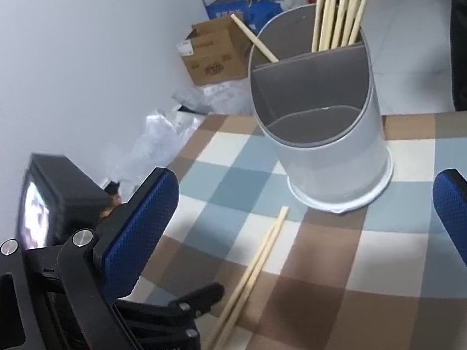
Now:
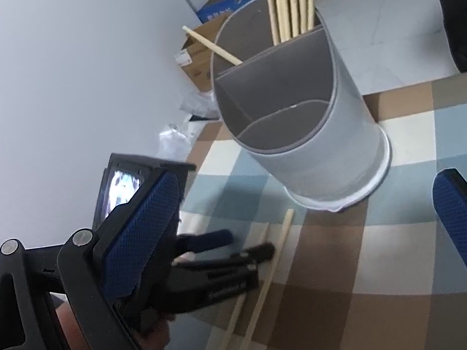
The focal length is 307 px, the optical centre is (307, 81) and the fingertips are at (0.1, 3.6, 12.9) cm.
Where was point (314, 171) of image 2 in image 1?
[328, 172]
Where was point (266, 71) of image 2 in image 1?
[302, 73]
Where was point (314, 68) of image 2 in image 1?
[348, 79]
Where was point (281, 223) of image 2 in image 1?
[276, 218]
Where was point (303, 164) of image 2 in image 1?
[320, 163]
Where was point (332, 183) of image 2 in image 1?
[339, 186]
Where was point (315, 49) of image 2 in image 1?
[353, 62]
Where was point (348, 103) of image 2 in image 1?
[372, 115]
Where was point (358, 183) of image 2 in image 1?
[362, 190]
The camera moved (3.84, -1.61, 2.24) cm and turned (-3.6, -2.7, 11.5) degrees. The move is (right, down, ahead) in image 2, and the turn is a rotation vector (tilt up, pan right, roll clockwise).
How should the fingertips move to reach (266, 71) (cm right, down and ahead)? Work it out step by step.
Match in image 1: (302, 73)
Lens distortion: small
With the camera's turn undone = (302, 73) rotated by (3.6, 2.7, -11.5) degrees = (313, 53)
Parallax in x = 313 - 266 = 47 px
Pixels from centre = 313 - 307 = 6 px
Depth = (focal length * move right - pixels from centre * move ahead) / parallax = (307 * 3.84 - 6 * 2.24) / 47 = (1178.88 - 13.44) / 47 = 1165.44 / 47 = 24.8 cm
Right of the camera = (x - centre x) * depth / focal length = (266 - 307) * 24.8 / 307 = -3.3 cm
Down from the camera = (y - centre y) * depth / focal length = (71 - 81) * 24.8 / 307 = -0.8 cm
Offset = (right, down, depth) - fingertips = (-3.3, -0.8, 24.8) - (0.1, 3.6, 12.9) = (-3.4, -4.4, 11.9) cm
Would the fingertips close on that exact spot? no
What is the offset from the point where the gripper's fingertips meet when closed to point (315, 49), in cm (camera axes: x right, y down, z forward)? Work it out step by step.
Match in image 1: (353, 62)
Lens distortion: small
With the camera's turn undone = (353, 62) rotated by (3.6, 2.7, -11.5) degrees = (361, 32)
Parallax in x = 361 - 315 = 46 px
Pixels from centre = 361 - 307 = 54 px
Depth = (focal length * move right - pixels from centre * move ahead) / parallax = (307 * 3.84 - 54 * 2.24) / 46 = (1178.88 - 120.96) / 46 = 1057.92 / 46 = 23.0 cm
Right of the camera = (x - centre x) * depth / focal length = (315 - 307) * 23.0 / 307 = 0.6 cm
Down from the camera = (y - centre y) * depth / focal length = (49 - 81) * 23.0 / 307 = -2.4 cm
Offset = (right, down, depth) - fingertips = (0.6, -2.4, 23.0) - (0.1, 3.6, 12.9) = (0.5, -6.0, 10.1) cm
Would the fingertips close on that exact spot? no
